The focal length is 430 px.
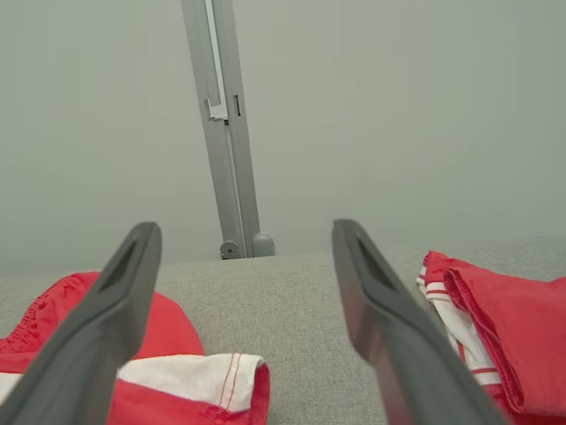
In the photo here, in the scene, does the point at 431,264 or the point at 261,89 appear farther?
the point at 261,89

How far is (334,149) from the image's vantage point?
28.11 inches

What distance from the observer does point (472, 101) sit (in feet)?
2.25

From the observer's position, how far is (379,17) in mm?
642

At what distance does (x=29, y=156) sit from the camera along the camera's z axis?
0.70m

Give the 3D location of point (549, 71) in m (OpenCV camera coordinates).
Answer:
(0.389, -0.207, 0.669)

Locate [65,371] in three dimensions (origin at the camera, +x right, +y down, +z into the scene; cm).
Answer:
(-3.4, 2.5, 6.5)

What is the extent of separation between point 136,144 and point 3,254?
0.35 meters

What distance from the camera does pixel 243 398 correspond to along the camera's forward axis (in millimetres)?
231

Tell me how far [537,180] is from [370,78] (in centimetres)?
31.6

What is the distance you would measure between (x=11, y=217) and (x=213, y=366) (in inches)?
26.77

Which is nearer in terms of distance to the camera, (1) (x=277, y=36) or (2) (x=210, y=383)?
(2) (x=210, y=383)

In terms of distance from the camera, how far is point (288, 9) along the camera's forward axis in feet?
2.09

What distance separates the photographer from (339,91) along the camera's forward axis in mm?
681

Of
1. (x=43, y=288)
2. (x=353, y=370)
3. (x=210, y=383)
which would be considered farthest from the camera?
(x=43, y=288)

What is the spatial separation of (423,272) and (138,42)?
0.53m

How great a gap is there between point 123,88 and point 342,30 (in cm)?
35.3

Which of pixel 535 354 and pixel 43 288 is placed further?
pixel 43 288

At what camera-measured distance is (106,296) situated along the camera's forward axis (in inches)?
3.17

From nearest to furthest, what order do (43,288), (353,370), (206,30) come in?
(353,370)
(43,288)
(206,30)

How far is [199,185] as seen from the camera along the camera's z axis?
0.73 meters

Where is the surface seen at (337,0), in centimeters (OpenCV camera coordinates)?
(7.9, -31.0, 63.3)

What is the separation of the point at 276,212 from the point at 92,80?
378 mm
